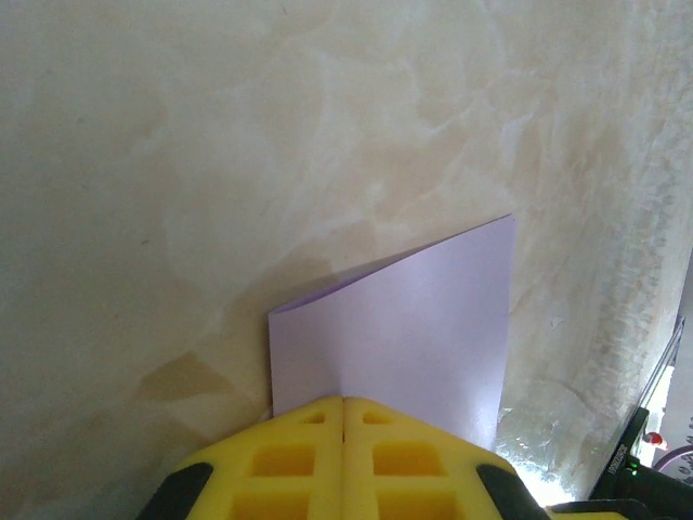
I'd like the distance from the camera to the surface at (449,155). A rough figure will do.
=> about 4in
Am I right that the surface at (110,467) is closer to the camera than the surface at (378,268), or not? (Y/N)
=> Y
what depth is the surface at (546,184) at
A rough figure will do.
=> about 6in
